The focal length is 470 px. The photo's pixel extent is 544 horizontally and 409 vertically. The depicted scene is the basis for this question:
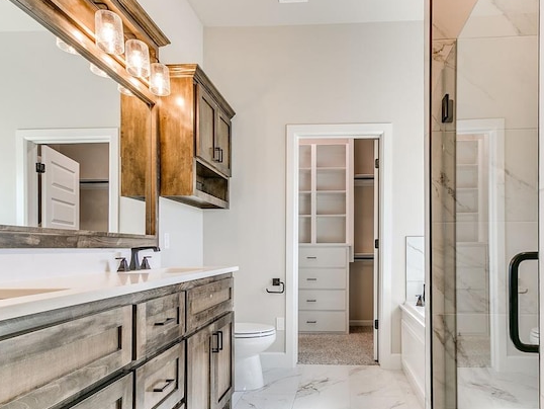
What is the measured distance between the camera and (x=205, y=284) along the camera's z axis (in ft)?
7.84

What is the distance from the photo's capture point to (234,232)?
13.2 feet

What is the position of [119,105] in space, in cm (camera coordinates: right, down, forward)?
(-78, -51, 243)

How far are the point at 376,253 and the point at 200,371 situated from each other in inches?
86.2

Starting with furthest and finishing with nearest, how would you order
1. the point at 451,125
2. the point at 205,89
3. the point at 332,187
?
the point at 332,187 → the point at 205,89 → the point at 451,125

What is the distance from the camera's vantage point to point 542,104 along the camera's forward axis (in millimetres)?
868

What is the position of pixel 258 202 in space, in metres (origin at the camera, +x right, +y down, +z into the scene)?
(-0.12, -0.01, 4.01)

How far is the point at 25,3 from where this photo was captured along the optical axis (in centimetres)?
167

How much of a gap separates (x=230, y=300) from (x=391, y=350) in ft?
5.56

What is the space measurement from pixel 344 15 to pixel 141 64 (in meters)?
2.03

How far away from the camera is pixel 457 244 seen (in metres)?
1.54

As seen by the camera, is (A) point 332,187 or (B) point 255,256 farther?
(A) point 332,187

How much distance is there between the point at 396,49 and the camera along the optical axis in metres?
3.95

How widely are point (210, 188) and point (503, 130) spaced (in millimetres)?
2912

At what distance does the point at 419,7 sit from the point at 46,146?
306cm

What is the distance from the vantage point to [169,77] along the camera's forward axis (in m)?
2.85

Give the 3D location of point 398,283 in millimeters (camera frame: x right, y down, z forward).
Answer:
(1060, 663, 3877)

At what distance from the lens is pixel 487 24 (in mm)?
1310

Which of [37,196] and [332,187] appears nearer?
[37,196]

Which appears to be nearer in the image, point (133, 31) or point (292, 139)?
point (133, 31)

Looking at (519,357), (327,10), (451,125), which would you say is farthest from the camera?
(327,10)

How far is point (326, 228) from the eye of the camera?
222 inches

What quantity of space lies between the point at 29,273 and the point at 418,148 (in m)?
3.12
